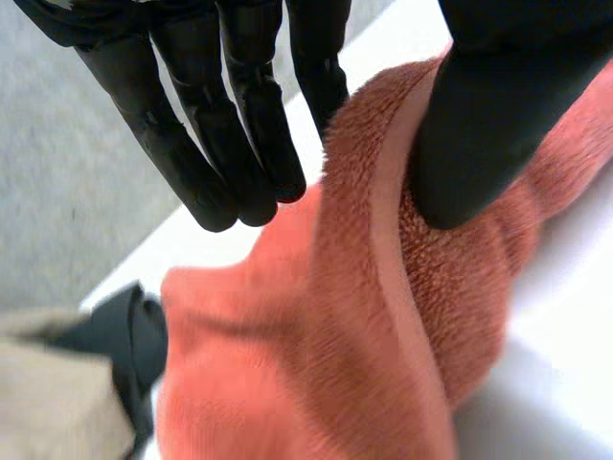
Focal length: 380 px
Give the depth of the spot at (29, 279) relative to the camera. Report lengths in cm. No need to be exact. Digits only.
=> 54
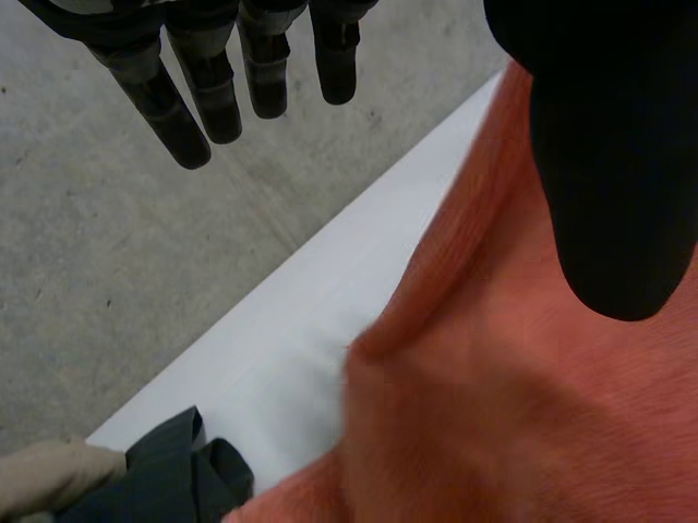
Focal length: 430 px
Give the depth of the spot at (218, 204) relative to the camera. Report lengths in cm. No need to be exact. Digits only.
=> 52
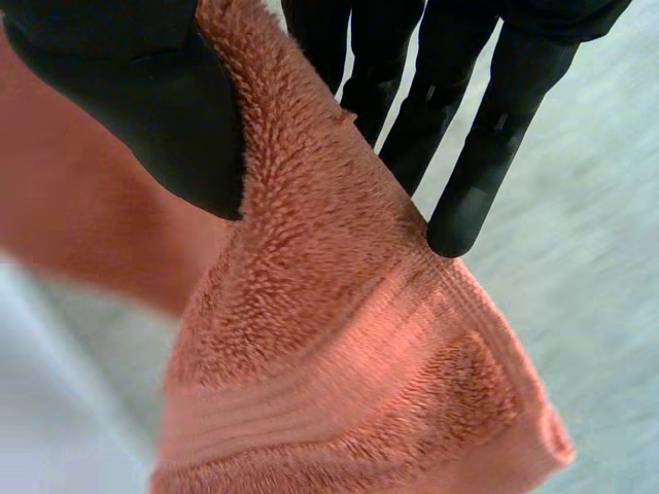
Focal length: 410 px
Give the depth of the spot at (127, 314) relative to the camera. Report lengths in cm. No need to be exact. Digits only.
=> 53
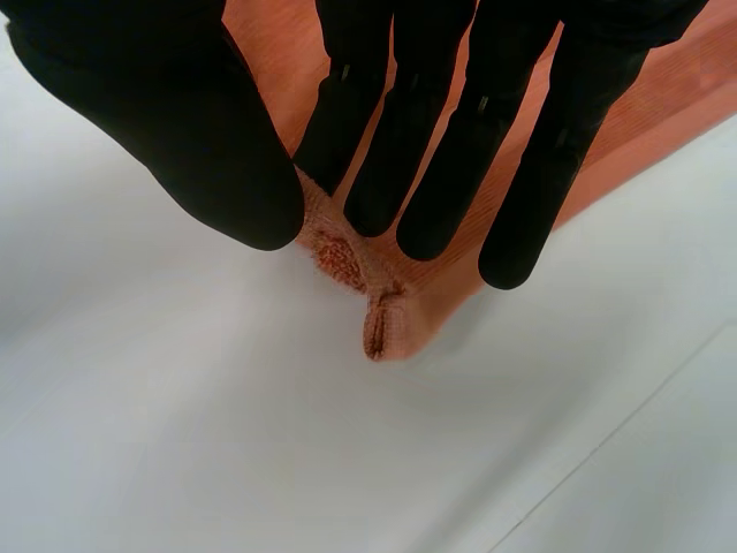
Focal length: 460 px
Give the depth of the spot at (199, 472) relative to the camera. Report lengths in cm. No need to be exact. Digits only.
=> 18
